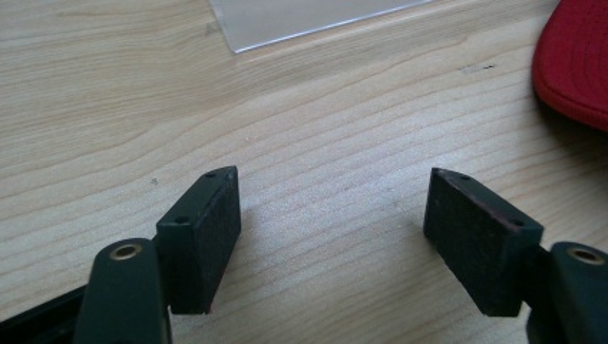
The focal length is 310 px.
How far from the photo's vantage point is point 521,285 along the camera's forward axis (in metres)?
0.080
